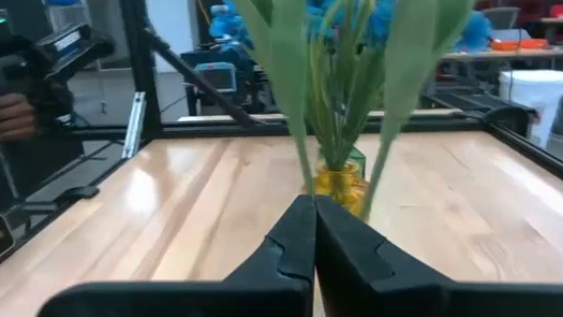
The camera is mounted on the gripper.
Question: Say whether point x=509, y=257 is located less than 0.17m from the camera that shot this.
a) No
b) Yes
Answer: a) No

Question: Find the distance between point x=191, y=105 and the camera.
a) 2.91m
b) 5.54m
Answer: a) 2.91m

Question: Is point x=414, y=10 more than 0.05m from where the picture was taken?
a) No
b) Yes
Answer: b) Yes

Question: How far into the scene is point x=5, y=202, counting from the camera?
a) 10.80m
b) 23.39m
c) 4.99m
d) 2.30m
Answer: d) 2.30m

Question: From the camera's point of view, is point x=519, y=54 or point x=69, y=274 farther away?
a) point x=519, y=54
b) point x=69, y=274
Answer: a) point x=519, y=54

Question: Is it more than 6m from the camera to point x=98, y=92?
a) Yes
b) No
Answer: b) No

